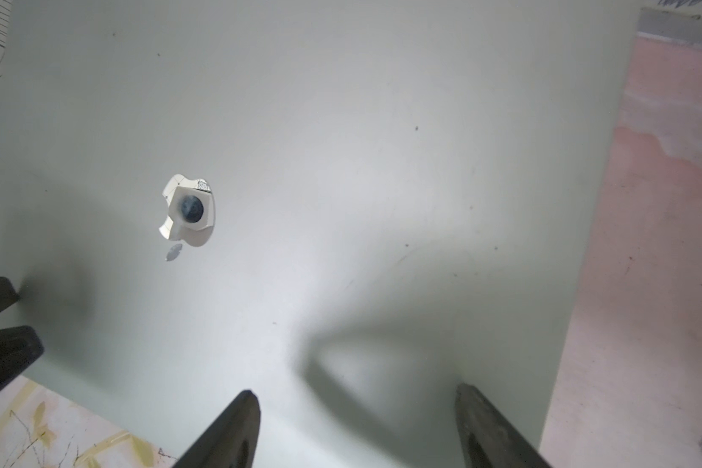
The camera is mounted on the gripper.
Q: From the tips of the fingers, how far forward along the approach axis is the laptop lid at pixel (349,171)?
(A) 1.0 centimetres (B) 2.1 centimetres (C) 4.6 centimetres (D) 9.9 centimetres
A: C
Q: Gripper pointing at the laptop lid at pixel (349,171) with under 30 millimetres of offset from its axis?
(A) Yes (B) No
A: B
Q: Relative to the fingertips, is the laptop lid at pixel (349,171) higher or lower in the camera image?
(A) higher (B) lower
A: A
